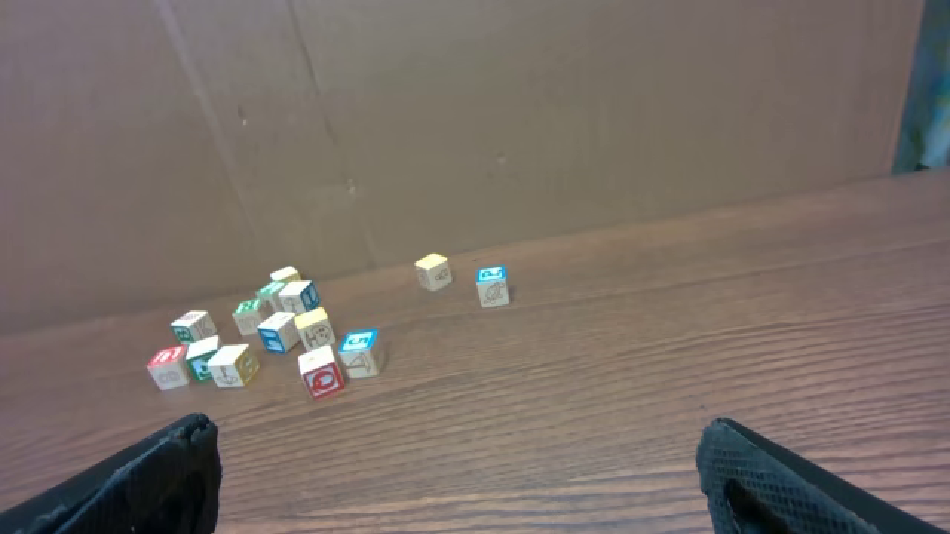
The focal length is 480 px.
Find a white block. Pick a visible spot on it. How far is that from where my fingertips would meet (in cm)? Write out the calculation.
Where the fingertips would meet: pixel (469, 441), depth ≈ 9.5 cm
White block: pixel (493, 275), depth ≈ 48.3 cm
Ahead = object depth − fingertip depth = 48.3 − 9.5 = 38.8 cm
Right of the fingertips ≈ 2.3 cm
Down from the fingertips ≈ -2.4 cm
Distance = √(ahead² + right² + down²) = √(38.8² + 2.3² + (-2.4)²) = 38.9 cm
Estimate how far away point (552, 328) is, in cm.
43.6
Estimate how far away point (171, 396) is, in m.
0.471
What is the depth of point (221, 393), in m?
0.457
